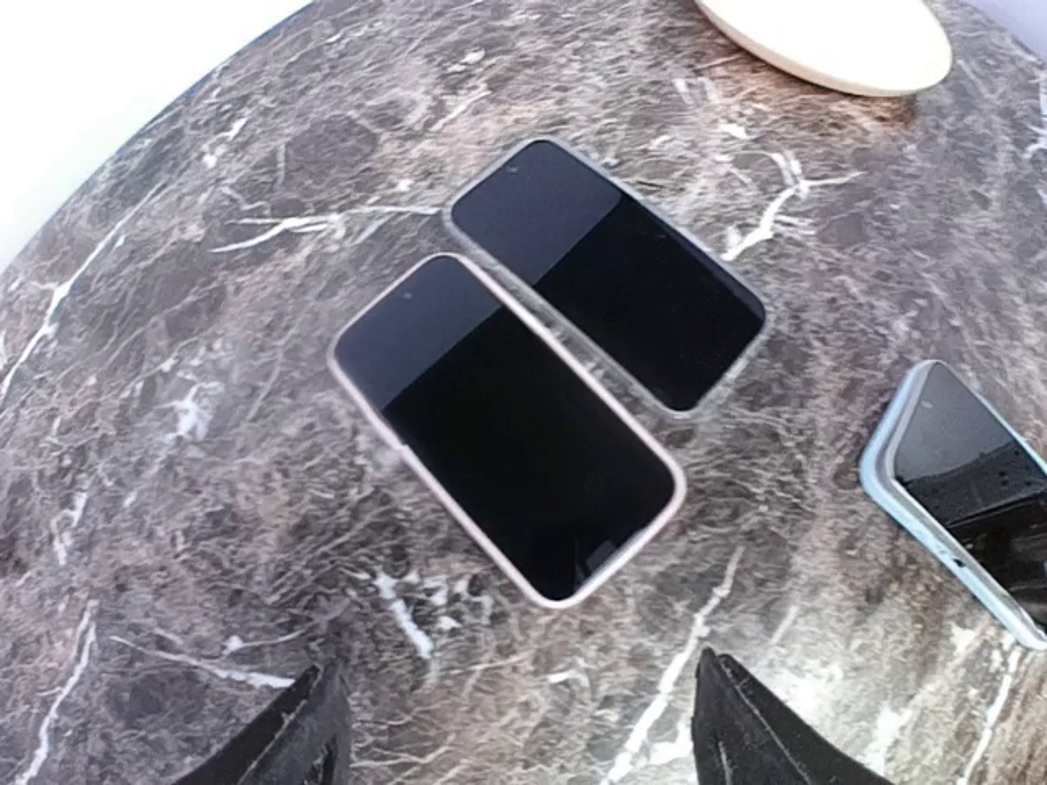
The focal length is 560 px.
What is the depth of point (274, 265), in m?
0.267
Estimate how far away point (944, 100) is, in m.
0.273
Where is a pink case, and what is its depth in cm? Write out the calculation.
Location: (507, 427)
Opposite edges: (436, 494), (573, 359)
Size in pixels = √((573 - 436)² + (494 - 359)²) = 192 px
True size ≈ 7.6 cm
Distance = focal length · true size / size in pixels = 560 · 7.6 / 192 = 22.2 cm
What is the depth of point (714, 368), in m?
0.222
